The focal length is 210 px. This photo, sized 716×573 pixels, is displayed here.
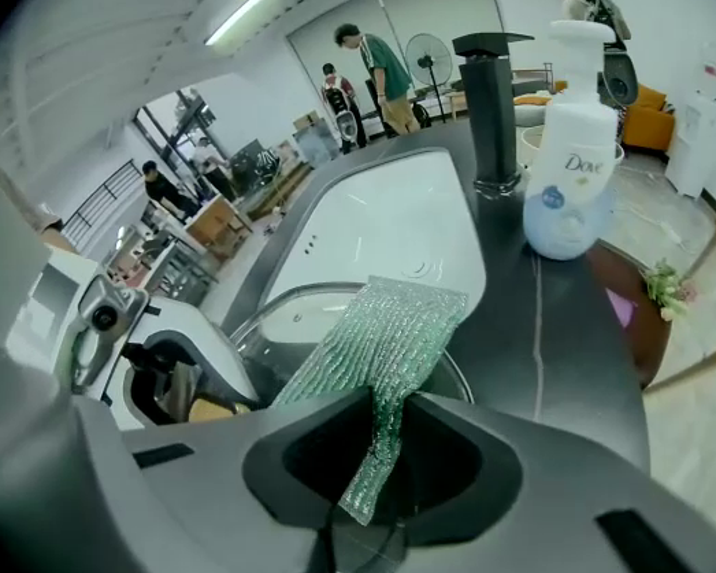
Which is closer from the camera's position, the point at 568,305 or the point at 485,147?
the point at 568,305

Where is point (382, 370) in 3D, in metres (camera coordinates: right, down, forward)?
(0.012, 0.043, 0.101)

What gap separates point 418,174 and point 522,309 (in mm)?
333

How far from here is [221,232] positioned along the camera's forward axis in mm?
2821

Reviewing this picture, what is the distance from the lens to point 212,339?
0.424 ft

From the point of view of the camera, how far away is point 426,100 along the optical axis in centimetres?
260.4

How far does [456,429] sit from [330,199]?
1.641 ft

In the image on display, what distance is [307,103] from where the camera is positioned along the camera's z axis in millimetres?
3147

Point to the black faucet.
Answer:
(492, 102)

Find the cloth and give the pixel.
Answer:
(389, 343)

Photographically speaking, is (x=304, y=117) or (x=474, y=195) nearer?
(x=474, y=195)

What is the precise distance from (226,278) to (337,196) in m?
2.674

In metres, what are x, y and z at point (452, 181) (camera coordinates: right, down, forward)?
(0.144, -0.167, 0.281)

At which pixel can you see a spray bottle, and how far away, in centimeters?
(570, 178), 7.8 centimeters

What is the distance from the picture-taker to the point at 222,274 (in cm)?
270.8

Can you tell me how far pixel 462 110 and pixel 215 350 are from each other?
13.633ft

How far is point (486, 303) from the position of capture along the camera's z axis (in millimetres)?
146

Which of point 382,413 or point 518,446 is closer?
point 518,446

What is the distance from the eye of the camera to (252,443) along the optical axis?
51 mm

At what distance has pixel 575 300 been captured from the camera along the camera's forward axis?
106 millimetres
